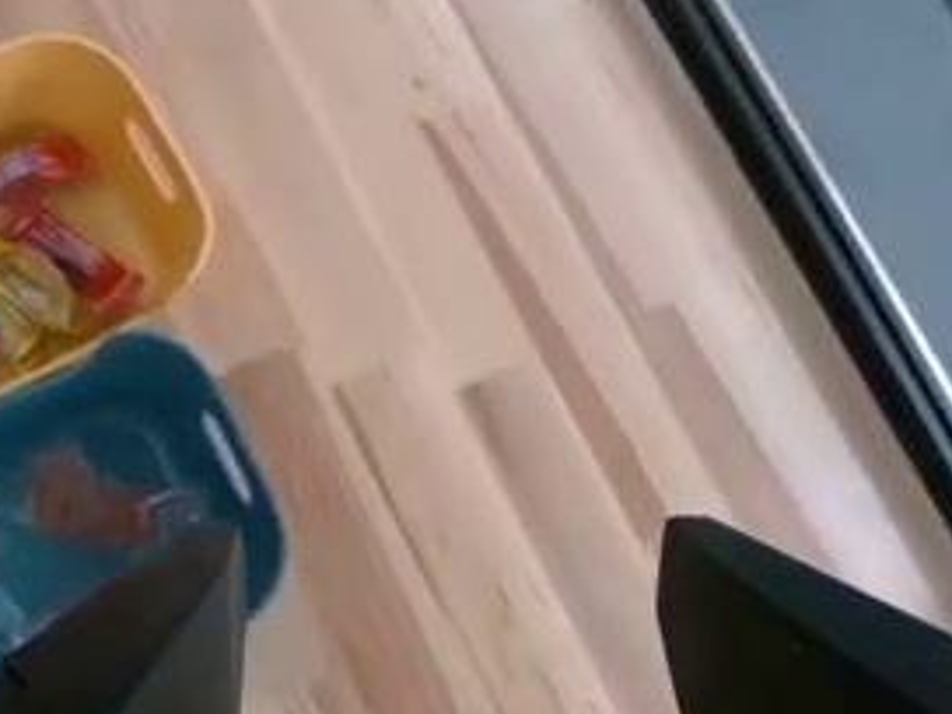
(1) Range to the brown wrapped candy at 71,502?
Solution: 15.8 inches
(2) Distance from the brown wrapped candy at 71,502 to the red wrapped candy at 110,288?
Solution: 3.1 inches
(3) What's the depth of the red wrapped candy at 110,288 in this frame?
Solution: 16.5 inches
